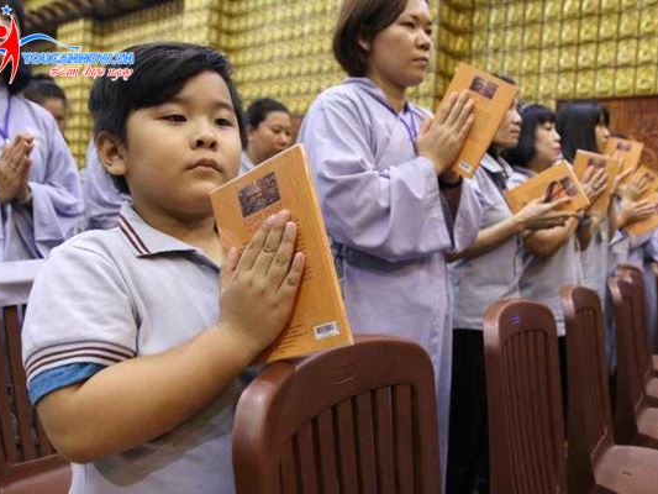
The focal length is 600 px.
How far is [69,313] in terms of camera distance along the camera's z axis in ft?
2.04

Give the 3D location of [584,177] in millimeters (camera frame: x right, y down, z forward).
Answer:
(925, -252, 2179)

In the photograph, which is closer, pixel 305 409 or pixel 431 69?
pixel 305 409

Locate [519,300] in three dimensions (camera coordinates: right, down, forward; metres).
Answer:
(0.34, 0.10, 1.07)

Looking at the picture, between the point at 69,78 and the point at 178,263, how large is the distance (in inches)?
310

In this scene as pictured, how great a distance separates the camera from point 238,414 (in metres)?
0.54

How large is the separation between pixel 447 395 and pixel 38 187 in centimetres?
121

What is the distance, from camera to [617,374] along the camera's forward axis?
5.53 feet

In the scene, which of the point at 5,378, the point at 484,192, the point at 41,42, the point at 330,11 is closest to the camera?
the point at 5,378

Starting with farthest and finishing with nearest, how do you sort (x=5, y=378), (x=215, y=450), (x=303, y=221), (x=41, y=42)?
(x=41, y=42) → (x=5, y=378) → (x=215, y=450) → (x=303, y=221)

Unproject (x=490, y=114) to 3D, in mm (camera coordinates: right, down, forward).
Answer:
(346, -284, 1291)

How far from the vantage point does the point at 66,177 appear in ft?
5.98

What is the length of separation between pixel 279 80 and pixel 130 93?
545 centimetres

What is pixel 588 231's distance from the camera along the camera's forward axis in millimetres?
2383

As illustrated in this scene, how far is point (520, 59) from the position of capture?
4.87m

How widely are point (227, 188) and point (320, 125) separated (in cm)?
77

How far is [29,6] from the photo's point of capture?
8297 millimetres

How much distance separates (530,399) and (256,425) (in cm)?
68

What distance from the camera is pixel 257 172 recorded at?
592mm

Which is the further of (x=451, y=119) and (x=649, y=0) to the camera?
(x=649, y=0)

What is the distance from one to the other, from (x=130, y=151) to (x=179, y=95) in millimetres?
93

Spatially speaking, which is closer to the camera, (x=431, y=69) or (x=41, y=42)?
(x=431, y=69)

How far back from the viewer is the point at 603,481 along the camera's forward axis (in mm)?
1336
